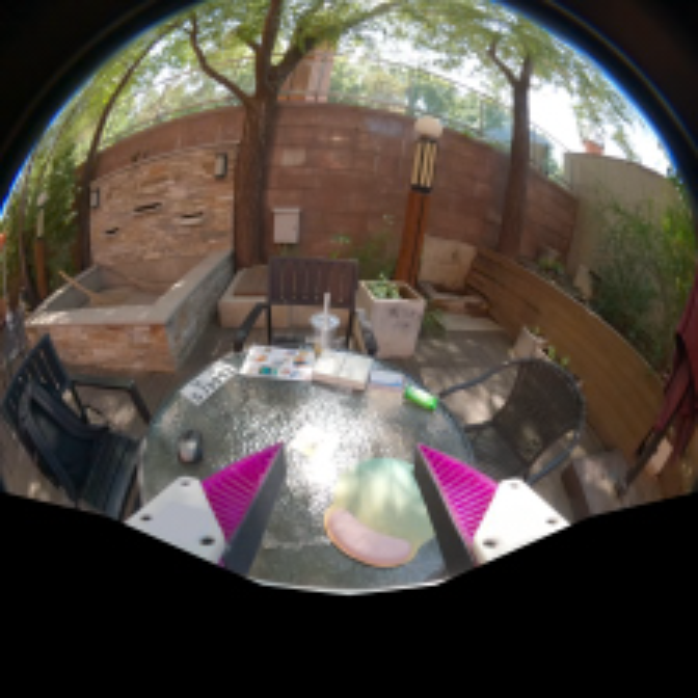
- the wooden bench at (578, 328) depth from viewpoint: 1.82 metres.
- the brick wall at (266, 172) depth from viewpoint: 2.73 metres.
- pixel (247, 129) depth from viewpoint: 2.09 metres.
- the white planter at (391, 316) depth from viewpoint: 1.99 metres.
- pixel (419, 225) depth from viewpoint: 2.17 metres.
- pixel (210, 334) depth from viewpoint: 2.18 metres.
